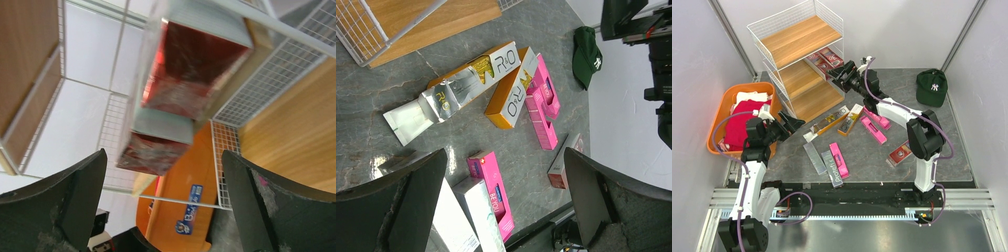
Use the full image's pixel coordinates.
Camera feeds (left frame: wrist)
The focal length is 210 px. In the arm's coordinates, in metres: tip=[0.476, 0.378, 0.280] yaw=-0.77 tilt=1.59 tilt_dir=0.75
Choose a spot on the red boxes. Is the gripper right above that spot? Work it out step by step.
Red boxes: pixel (197, 68)
Spot straight below the gripper: (164, 155)
Error right in the picture ~ 0.073 m
Error up in the picture ~ -0.002 m
Picture right, in the arm's axes = (cos(yaw), sin(yaw)) = (cos(-0.77), sin(-0.77)) = (0.718, -0.696)
Picture up, in the arm's axes = (-sin(yaw), cos(yaw)) = (0.696, 0.718)
Move = error right * picture right + error up * picture up = 0.073 * (0.718, -0.696) + (-0.002) * (0.696, 0.718) = (0.051, -0.052) m
New position = tip + move = (0.476, 0.378) + (0.051, -0.052) = (0.527, 0.326) m
Length of the move = sqrt(0.051**2 + (-0.052)**2) = 0.073 m
Lined up (within 0.02 m)? 0.073 >= 0.02, so no
